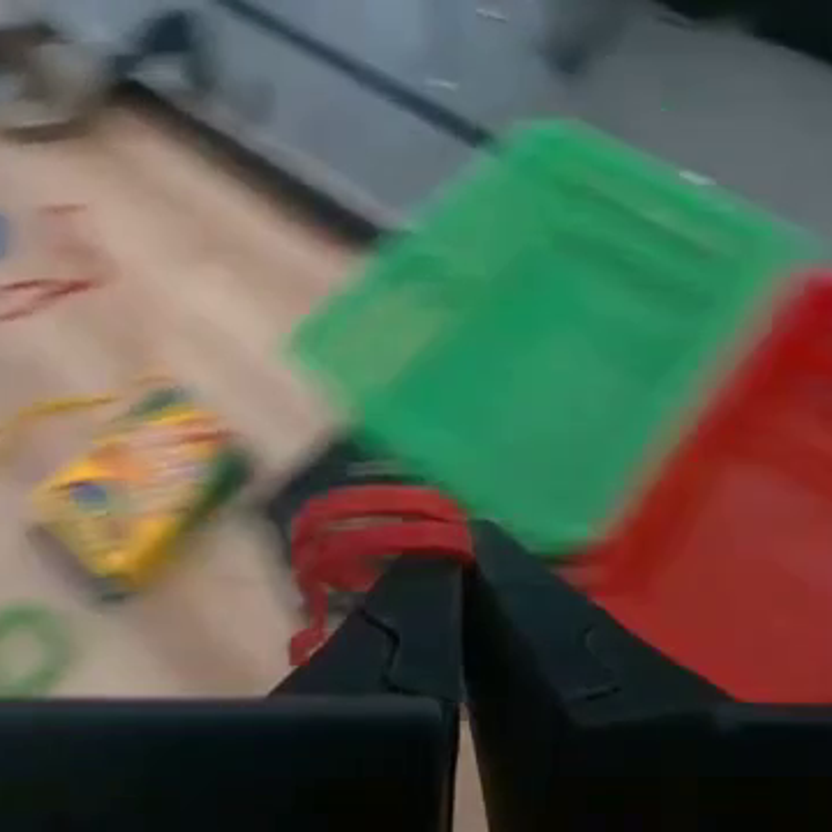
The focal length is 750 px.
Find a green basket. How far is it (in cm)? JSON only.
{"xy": [523, 338], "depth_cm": 31.2}
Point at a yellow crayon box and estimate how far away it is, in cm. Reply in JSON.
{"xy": [128, 498], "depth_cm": 40.0}
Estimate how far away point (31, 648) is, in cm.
38.3
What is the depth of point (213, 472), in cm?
40.7
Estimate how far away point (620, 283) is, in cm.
32.0
